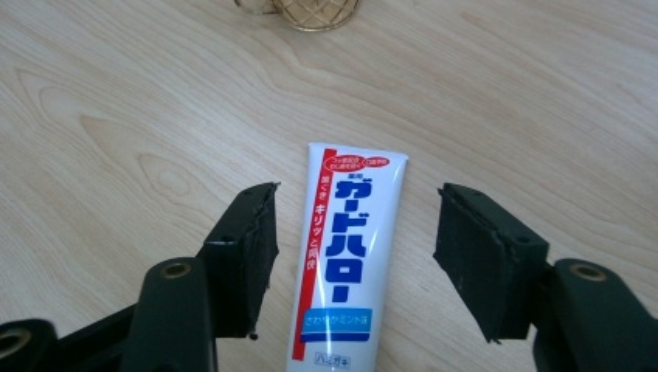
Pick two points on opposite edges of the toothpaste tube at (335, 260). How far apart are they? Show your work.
Physical size ≈ 4.5 cm
Opposite edges: (299, 256), (387, 266)
Size in pixels = √((387 - 299)² + (266 - 256)²) = 89 px
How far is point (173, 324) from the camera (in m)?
0.054
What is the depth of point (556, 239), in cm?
19.3
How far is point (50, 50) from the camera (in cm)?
25.4
